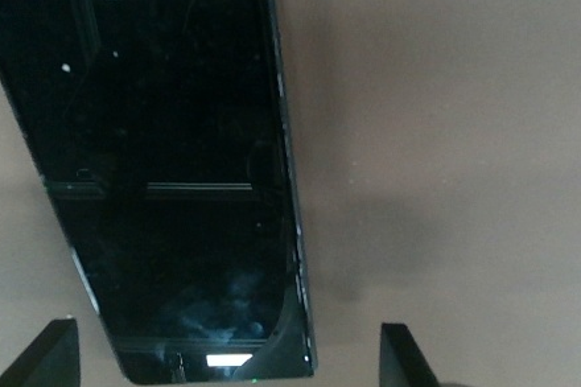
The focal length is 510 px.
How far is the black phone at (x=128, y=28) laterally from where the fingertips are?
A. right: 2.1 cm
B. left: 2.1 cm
B
